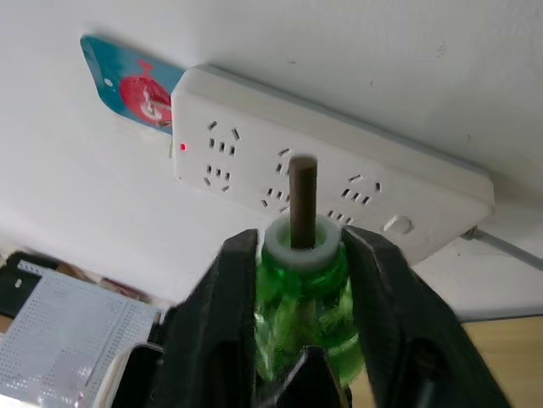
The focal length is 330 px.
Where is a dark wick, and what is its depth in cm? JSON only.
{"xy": [302, 200], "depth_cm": 8.5}
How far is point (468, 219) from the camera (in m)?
0.184
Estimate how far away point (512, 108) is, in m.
0.148
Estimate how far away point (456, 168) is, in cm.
16.9
